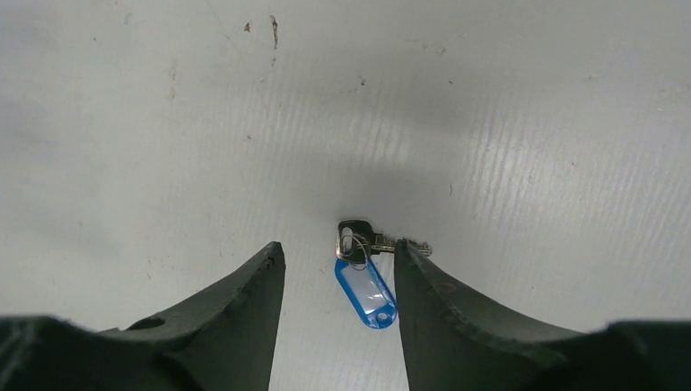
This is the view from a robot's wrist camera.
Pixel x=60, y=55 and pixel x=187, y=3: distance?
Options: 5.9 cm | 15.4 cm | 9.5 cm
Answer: 9.5 cm
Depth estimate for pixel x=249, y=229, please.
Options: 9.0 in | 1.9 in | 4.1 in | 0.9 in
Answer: 9.0 in
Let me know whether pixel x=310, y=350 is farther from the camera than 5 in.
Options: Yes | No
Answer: Yes
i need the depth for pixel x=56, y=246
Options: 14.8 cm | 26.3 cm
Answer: 26.3 cm
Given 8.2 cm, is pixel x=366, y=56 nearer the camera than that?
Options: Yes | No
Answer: No
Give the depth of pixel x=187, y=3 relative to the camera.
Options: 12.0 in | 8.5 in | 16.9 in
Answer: 8.5 in
